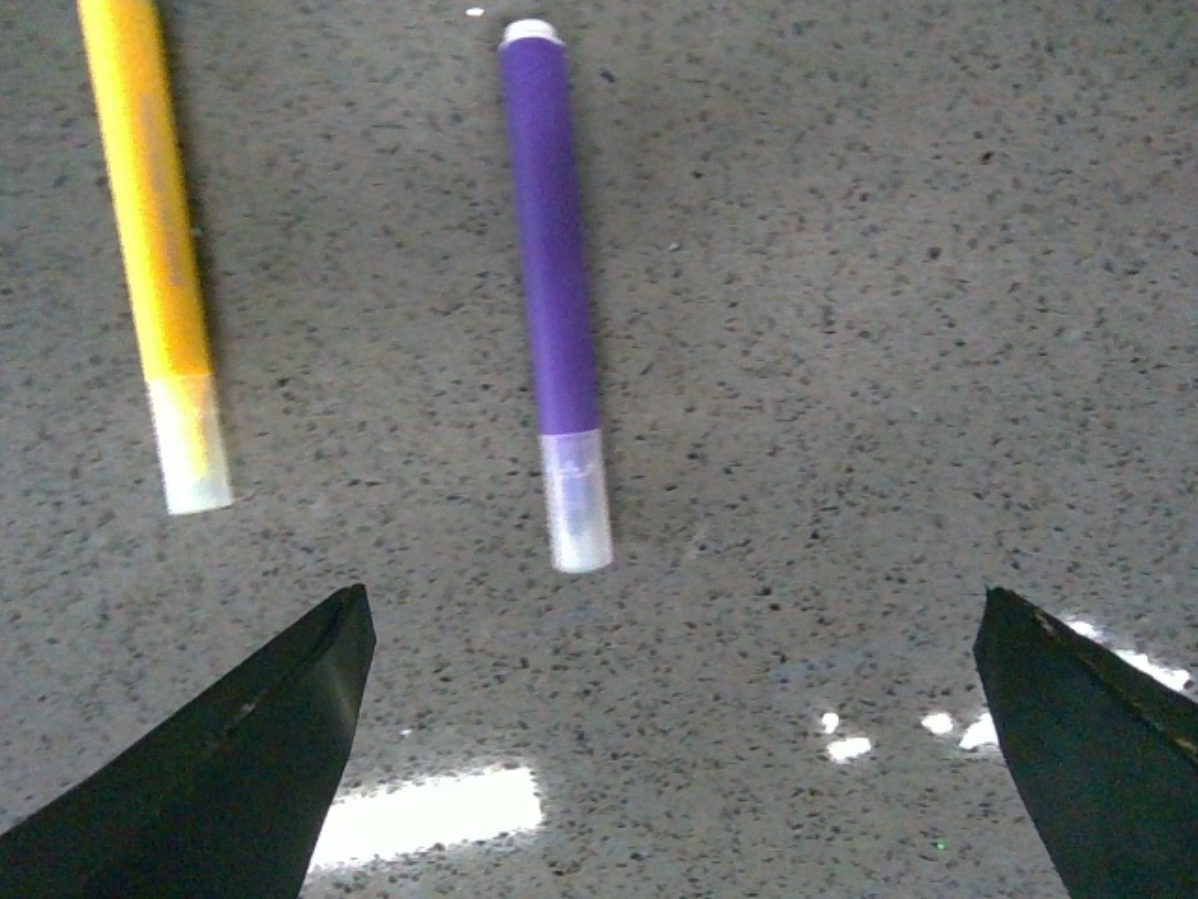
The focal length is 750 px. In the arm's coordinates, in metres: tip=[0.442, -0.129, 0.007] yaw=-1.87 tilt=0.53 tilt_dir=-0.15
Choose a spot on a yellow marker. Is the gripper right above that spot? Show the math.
Yellow marker: at (122, 36)
Going straight down, the gripper lands at: (658, 542)
Gap right in the picture ≈ -0.128 m
Gap up in the picture ≈ 0.117 m
Picture right, in the arm's axes = (cos(yaw), sin(yaw)) = (cos(-1.87), sin(-1.87)) = (-0.295, -0.956)
Picture up, in the arm's axes = (-sin(yaw), cos(yaw)) = (0.956, -0.295)
Move = gap right × picture right + gap up × picture up = -0.128 × (-0.295, -0.956) + 0.117 × (0.956, -0.295) = (0.150, 0.088) m
Target = tip + move = (0.442, -0.129) + (0.150, 0.088) = (0.592, -0.041) m
Length of the move = √(0.150² + 0.088²) = 0.174 m
Lined up (within 0.02 m)? 0.174 ≥ 0.02, so no
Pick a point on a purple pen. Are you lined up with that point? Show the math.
Purple pen: at (530, 51)
Going straight down, the gripper lands at: (658, 542)
Gap right in the picture ≈ -0.032 m
Gap up in the picture ≈ 0.115 m
Picture right, in the arm's axes = (cos(yaw), sin(yaw)) = (cos(-1.87), sin(-1.87)) = (-0.295, -0.956)
Picture up, in the arm's axes = (-sin(yaw), cos(yaw)) = (0.956, -0.295)
Move = gap right × picture right + gap up × picture up = -0.032 × (-0.295, -0.956) + 0.115 × (0.956, -0.295) = (0.119, -0.003) m
Target = tip + move = (0.442, -0.129) + (0.119, -0.003) = (0.561, -0.132) m
Length of the move = √(0.119² + (-0.003)²) = 0.119 m
Lined up (within 0.02 m)? 0.119 ≥ 0.02, so no
